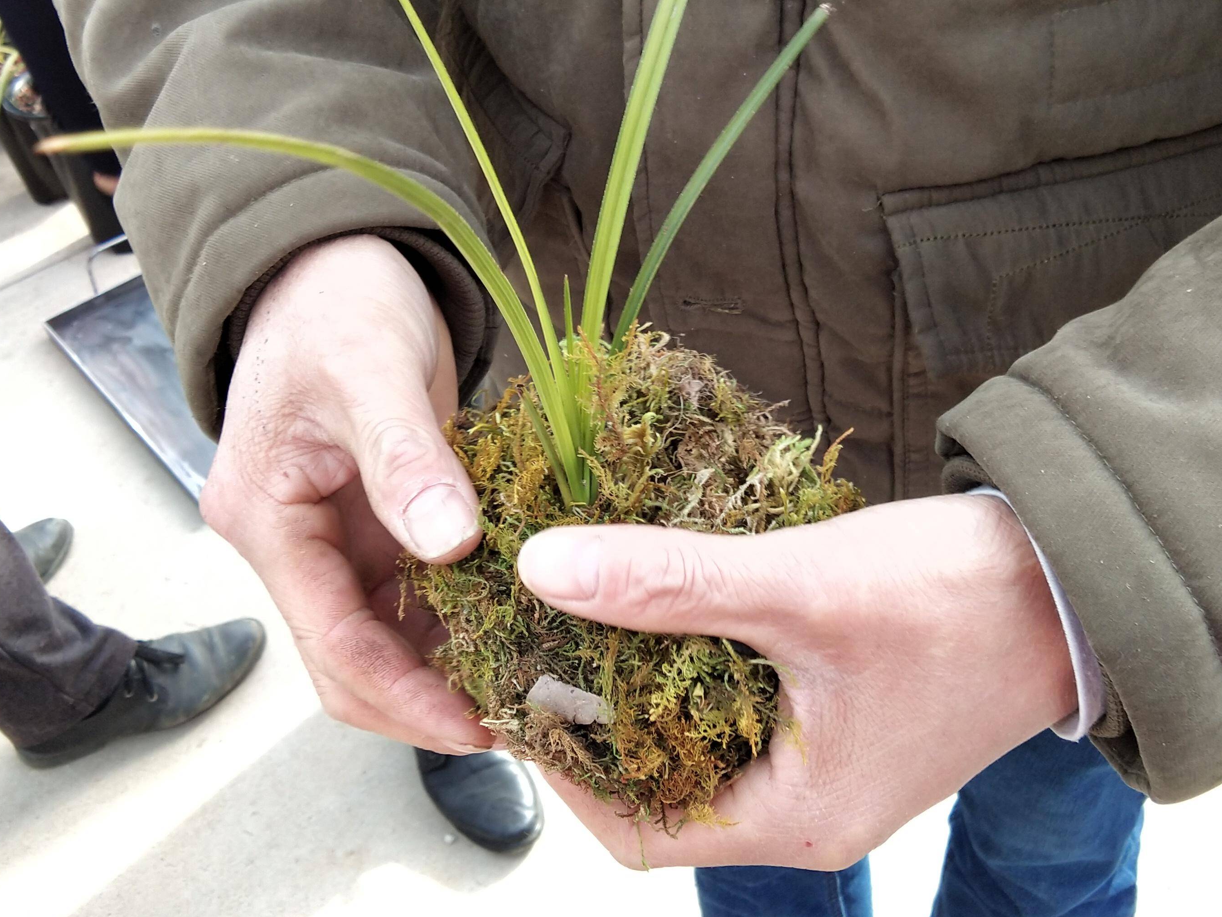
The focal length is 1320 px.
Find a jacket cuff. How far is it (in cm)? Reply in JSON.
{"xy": [1107, 587], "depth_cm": 37.7}
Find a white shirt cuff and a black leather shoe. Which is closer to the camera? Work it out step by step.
White shirt cuff: at (1073, 642), depth ≈ 40.2 cm
Black leather shoe: at (161, 690), depth ≈ 109.8 cm
Compare the depths: 40.2 < 109.8
Answer: white shirt cuff
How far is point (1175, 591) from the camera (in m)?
0.374
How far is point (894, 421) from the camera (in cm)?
60.2
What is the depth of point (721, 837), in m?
0.458
